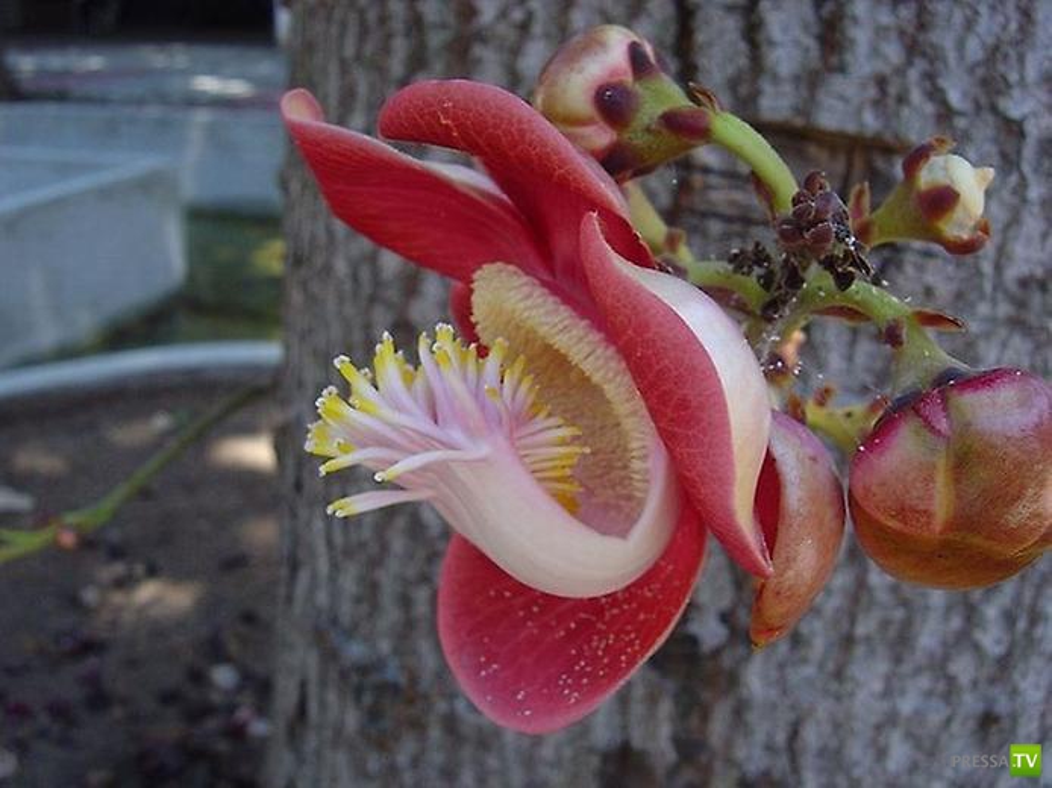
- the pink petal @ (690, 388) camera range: 194 mm.
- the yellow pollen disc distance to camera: 227 mm.
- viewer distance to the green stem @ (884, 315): 215 mm.
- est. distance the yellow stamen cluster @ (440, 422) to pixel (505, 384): 10 mm.
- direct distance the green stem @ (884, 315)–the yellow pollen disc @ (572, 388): 37 mm.
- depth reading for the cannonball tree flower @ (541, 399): 228 mm.
